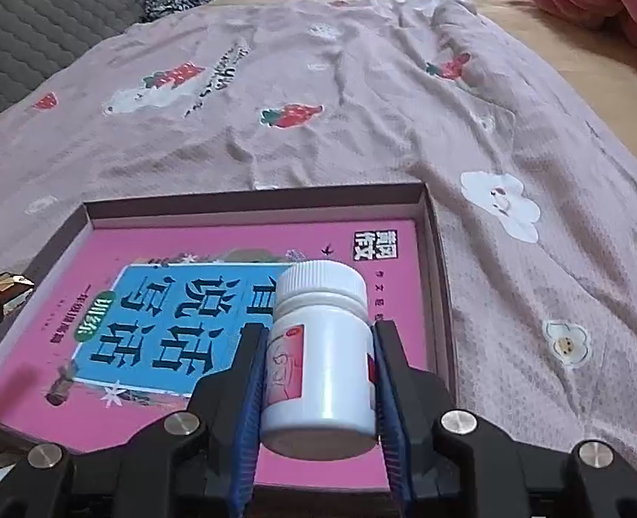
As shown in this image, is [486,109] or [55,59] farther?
[55,59]

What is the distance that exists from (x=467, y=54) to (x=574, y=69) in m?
0.195

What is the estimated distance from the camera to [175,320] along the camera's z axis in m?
0.293

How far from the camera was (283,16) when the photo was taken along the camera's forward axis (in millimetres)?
815

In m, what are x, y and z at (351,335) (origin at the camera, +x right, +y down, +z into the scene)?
(0.008, 0.018, 0.106)

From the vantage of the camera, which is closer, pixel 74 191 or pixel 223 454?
pixel 223 454

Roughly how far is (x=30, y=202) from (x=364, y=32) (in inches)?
21.90

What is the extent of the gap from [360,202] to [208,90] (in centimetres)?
37.8

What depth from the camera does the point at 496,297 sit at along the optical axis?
28.3cm

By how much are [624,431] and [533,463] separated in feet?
0.628

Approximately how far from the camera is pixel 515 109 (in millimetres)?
439

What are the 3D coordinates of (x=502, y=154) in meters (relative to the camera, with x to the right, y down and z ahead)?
(0.183, -0.101, 0.420)

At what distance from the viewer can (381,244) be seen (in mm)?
326

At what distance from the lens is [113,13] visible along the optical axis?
108.0 cm

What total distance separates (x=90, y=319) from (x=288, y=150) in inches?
10.19

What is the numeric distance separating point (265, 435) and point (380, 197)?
0.268m

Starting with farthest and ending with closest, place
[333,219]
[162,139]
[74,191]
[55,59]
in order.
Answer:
[55,59], [162,139], [74,191], [333,219]

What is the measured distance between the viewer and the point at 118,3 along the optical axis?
1094 millimetres

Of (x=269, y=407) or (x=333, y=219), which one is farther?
(x=333, y=219)

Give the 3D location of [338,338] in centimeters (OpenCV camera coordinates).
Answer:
(0.5, 1.8, 10.4)

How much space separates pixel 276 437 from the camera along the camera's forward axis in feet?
0.303

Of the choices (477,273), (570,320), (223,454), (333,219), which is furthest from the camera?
(333,219)

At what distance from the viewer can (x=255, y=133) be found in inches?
19.26
